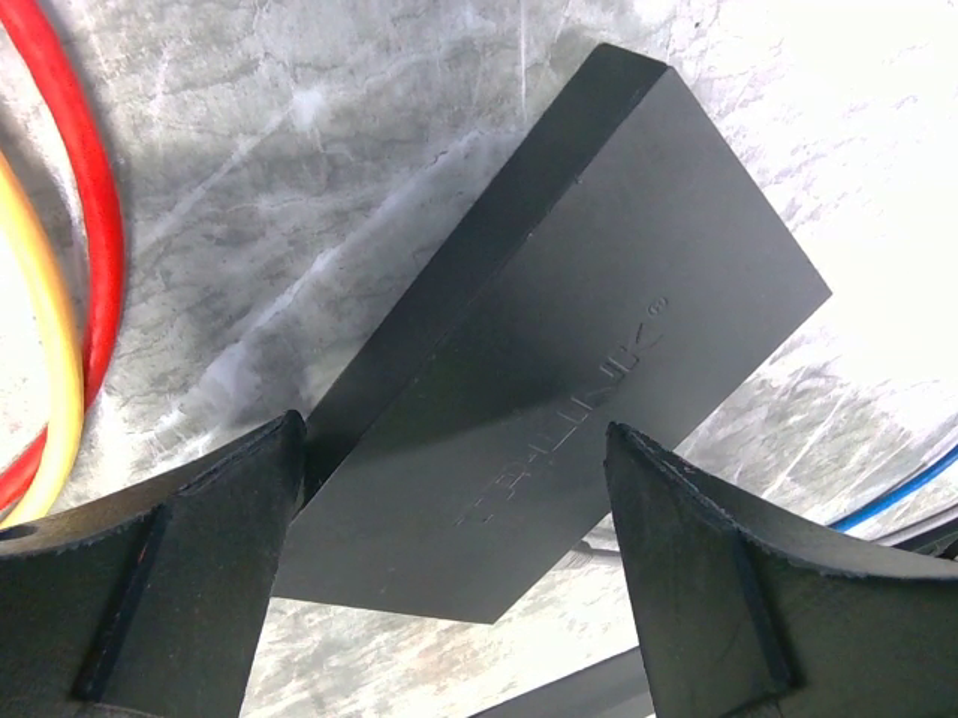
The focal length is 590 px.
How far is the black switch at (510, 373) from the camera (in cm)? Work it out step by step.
True span ≈ 15.6 cm
Edges: (287, 597), (731, 153)
Span in the image = √((731 − 287)² + (597 − 153)²) = 628 px
Depth = focal length × true span ÷ span in the image = 590 × 15.6 ÷ 628 = 14.7 cm
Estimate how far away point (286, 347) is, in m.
0.14
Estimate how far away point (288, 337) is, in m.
0.14
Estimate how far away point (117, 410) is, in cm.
13.7
